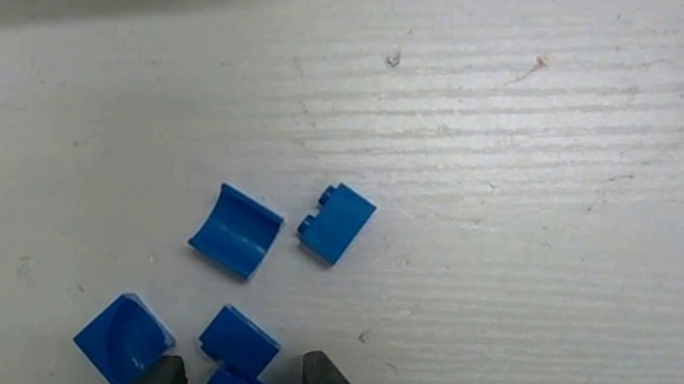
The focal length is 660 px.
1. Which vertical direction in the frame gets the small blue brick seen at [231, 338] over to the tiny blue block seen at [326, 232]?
up
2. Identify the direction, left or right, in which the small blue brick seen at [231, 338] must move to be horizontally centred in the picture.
right
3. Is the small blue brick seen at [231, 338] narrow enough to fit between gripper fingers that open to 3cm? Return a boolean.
true
